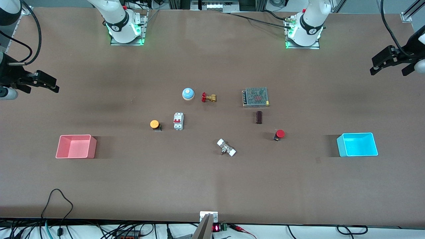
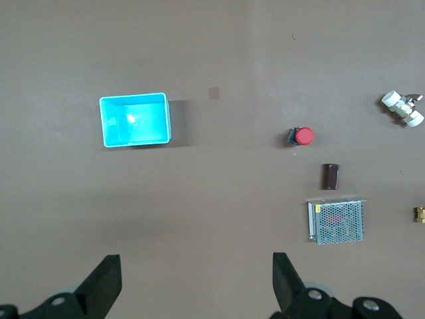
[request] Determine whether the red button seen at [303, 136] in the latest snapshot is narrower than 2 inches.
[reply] yes
